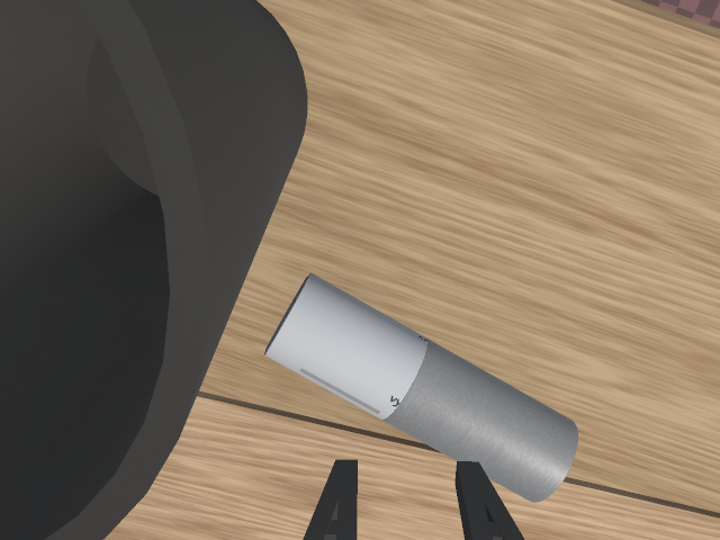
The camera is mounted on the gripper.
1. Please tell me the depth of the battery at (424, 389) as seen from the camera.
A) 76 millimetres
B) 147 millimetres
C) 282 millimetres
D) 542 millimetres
B
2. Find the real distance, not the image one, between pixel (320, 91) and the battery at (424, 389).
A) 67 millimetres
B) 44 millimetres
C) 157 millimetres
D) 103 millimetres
A
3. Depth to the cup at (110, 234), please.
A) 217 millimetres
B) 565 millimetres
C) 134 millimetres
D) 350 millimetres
C
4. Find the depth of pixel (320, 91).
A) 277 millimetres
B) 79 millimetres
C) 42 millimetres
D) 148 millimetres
D
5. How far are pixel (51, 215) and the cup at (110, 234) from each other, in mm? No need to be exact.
11 millimetres.
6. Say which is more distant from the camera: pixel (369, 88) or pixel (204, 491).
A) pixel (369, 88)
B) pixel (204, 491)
B
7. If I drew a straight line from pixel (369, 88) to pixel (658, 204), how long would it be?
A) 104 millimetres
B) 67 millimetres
B
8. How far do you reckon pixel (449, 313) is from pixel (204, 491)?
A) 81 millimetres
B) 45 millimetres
A
